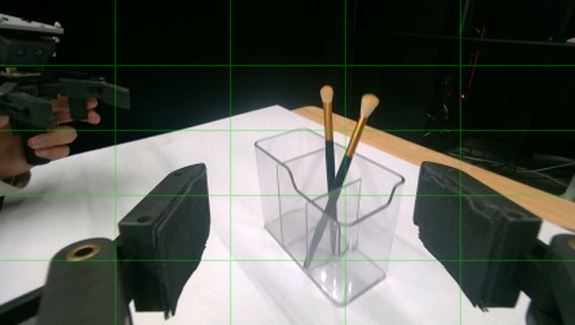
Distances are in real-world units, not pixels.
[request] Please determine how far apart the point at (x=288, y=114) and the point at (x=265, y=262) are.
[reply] My estimate is 16.5 inches.
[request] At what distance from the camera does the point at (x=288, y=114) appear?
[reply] Depth: 25.6 inches.
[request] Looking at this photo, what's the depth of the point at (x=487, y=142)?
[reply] 68.2 inches or so.
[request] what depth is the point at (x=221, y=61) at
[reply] Looks like 42.6 inches.
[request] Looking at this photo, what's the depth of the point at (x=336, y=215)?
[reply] Looks like 9.7 inches.
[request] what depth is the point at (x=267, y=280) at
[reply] I'd estimate 10.4 inches.
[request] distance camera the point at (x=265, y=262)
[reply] Looks like 11.2 inches.
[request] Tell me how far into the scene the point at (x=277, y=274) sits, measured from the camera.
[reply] About 10.6 inches from the camera.
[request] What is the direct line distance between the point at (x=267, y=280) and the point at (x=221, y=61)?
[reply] It comes to 38.3 inches.
